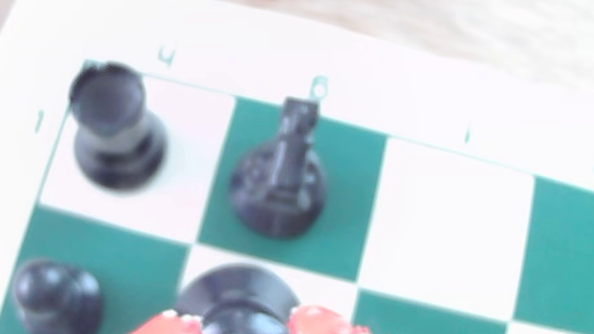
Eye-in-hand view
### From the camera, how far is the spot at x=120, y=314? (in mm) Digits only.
170

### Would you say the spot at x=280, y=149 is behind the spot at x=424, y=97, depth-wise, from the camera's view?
no

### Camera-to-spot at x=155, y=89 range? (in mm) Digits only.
187

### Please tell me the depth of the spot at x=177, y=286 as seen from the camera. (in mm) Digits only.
173

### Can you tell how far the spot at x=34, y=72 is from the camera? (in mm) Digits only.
185

